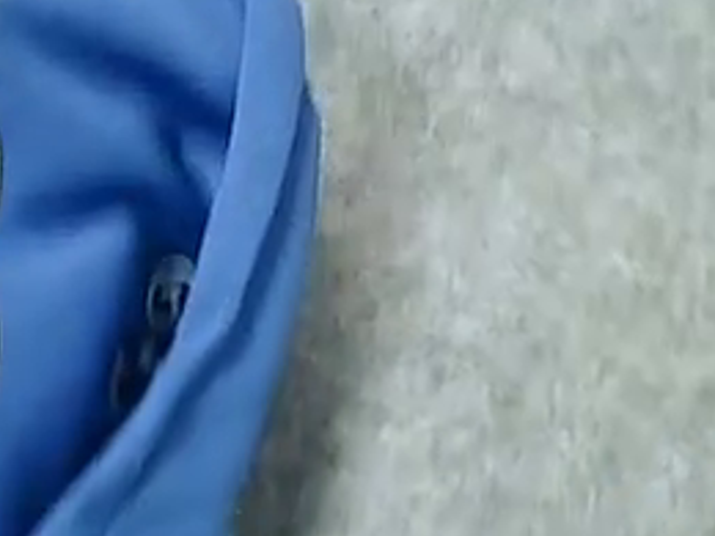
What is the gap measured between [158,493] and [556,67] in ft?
0.492

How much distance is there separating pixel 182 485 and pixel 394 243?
8.9cm

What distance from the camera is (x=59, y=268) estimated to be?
21.1cm

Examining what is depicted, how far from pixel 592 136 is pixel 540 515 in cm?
9.1

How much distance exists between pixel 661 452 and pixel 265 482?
0.266ft

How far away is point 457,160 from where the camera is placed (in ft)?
0.926

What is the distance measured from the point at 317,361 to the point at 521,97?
0.082m

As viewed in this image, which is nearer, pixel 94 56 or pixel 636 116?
pixel 94 56

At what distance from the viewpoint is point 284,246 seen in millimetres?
223

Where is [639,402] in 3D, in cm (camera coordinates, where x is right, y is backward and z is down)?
(5.8, -25.9, 2.8)

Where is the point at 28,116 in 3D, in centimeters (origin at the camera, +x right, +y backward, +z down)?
(-5.6, -21.8, -2.6)

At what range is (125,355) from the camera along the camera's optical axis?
0.705ft

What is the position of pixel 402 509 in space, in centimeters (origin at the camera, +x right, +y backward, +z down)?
(0.9, -24.4, 4.8)

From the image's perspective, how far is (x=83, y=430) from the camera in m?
0.205

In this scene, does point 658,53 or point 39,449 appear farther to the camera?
point 658,53

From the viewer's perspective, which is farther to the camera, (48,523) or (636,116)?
(636,116)

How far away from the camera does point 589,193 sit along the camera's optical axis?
28.2cm

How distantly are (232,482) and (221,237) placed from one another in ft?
0.137

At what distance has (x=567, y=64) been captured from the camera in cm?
29.7

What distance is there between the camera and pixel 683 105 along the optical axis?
0.969ft

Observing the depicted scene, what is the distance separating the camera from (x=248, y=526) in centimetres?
23.9
